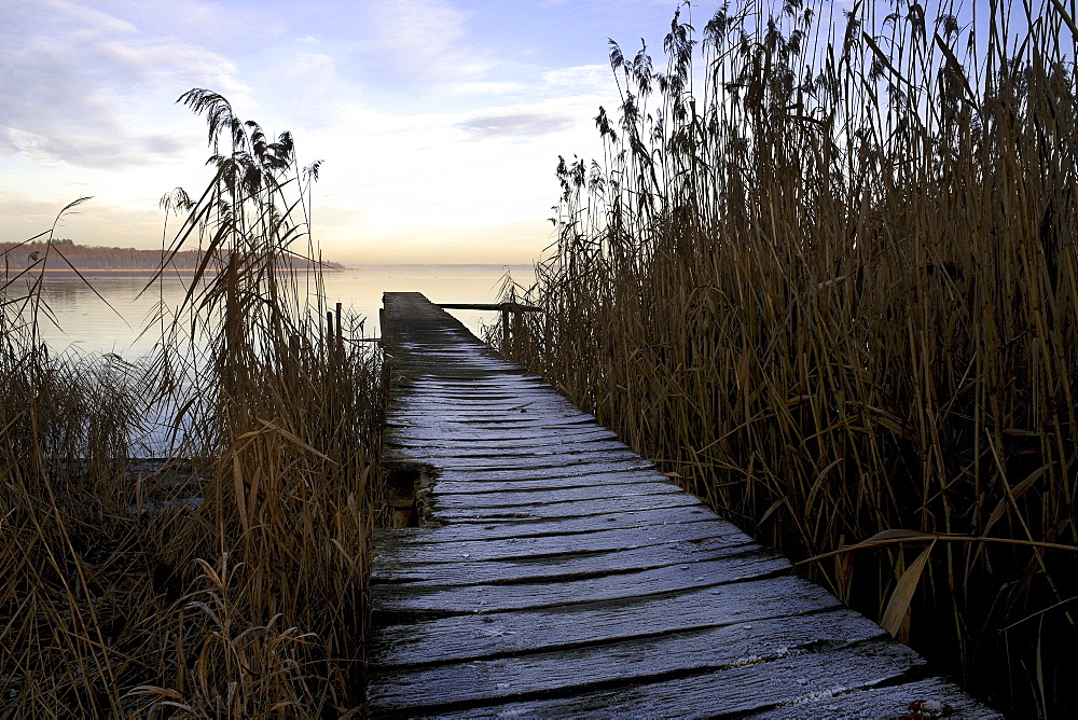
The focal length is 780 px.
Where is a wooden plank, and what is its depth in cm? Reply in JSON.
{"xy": [591, 624], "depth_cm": 192.7}
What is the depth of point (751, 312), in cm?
268.6
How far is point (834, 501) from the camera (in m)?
2.215
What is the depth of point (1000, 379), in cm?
184.8
